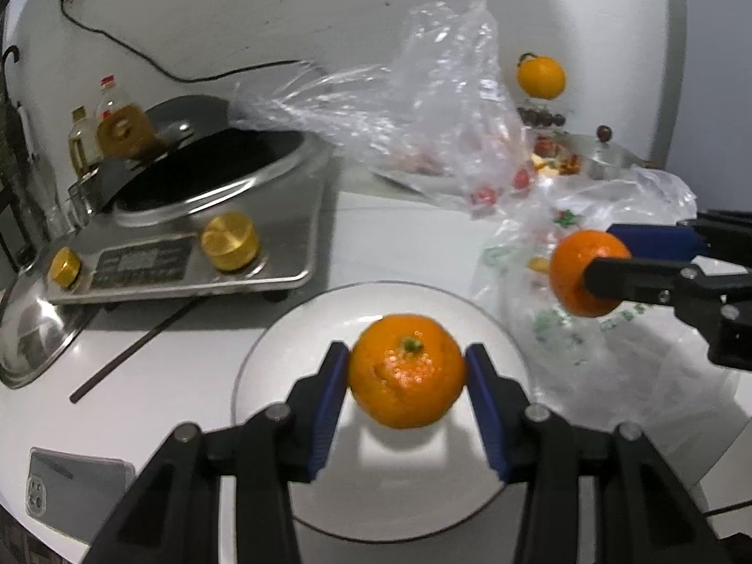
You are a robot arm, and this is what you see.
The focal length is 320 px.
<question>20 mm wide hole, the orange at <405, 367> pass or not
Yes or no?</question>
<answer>no</answer>
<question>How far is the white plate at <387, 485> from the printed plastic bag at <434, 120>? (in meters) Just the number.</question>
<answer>0.349</answer>
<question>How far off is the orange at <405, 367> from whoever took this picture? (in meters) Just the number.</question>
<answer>0.103</answer>
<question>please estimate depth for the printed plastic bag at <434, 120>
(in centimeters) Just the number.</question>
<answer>33.8</answer>
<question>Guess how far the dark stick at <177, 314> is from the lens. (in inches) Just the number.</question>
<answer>9.9</answer>
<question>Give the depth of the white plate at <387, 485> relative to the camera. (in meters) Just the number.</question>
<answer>0.148</answer>
